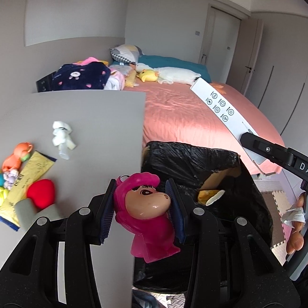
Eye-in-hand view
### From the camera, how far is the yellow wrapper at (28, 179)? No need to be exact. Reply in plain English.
The depth at the yellow wrapper at (28, 179) is 15 cm.

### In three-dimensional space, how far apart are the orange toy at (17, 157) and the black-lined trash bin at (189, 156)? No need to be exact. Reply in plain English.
The Euclidean distance from the orange toy at (17, 157) to the black-lined trash bin at (189, 156) measures 44 cm.

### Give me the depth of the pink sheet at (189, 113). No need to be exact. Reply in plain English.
The pink sheet at (189, 113) sits 102 cm from the camera.

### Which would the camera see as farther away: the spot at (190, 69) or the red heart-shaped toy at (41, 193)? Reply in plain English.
Between the spot at (190, 69) and the red heart-shaped toy at (41, 193), the object deeper in the scene is the spot at (190, 69).

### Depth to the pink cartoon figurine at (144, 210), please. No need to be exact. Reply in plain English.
The z-distance from the camera to the pink cartoon figurine at (144, 210) is 8 cm.

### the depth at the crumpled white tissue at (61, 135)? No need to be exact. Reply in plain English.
The depth at the crumpled white tissue at (61, 135) is 21 cm.

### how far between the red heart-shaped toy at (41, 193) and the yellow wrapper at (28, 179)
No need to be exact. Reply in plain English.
The red heart-shaped toy at (41, 193) and the yellow wrapper at (28, 179) are 4 cm apart.

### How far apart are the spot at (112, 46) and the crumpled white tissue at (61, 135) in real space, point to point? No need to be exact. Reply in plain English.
Taking depth into account, the spot at (112, 46) and the crumpled white tissue at (61, 135) are 194 cm apart.

